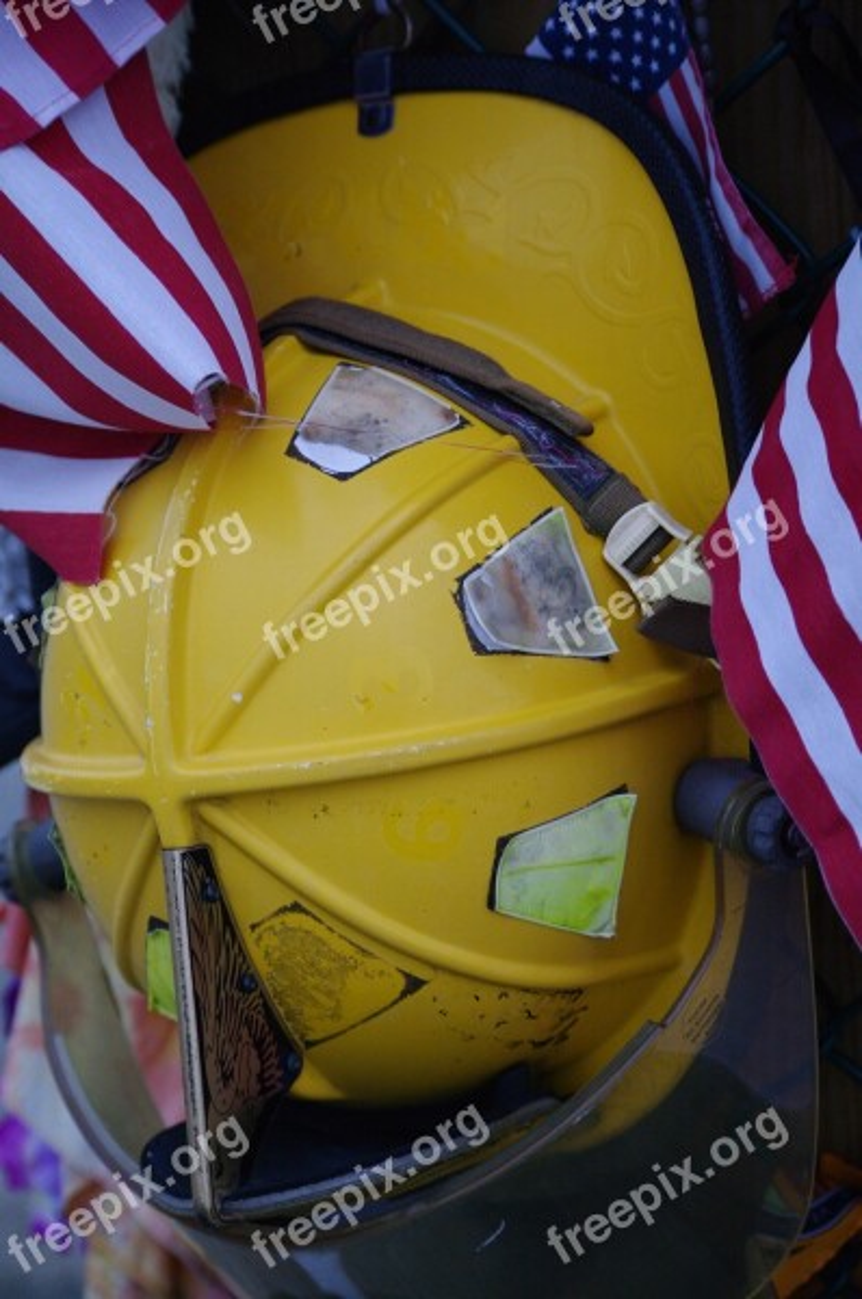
**Question:** So how far away from us is the leather chin strap in this picture? In metres, please. Answer in JSON.
**Answer:** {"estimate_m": 1.031}

**Question:** Calculate the distance from the leather chin strap at (x=538, y=440) to the white plastic buckle at (x=633, y=544). In metres, please. Answer in JSON.
**Answer:** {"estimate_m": 0.060}

**Question:** How much distance separates the camera from the yellow-green reflective patch at (x=568, y=869)? In metres, please. Answer in JSON.
**Answer:** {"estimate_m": 1.001}

**Question:** What's the range from the camera to the reflective sticker at (x=367, y=421)? In metres, please. Answer in JSON.
**Answer:** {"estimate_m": 1.027}

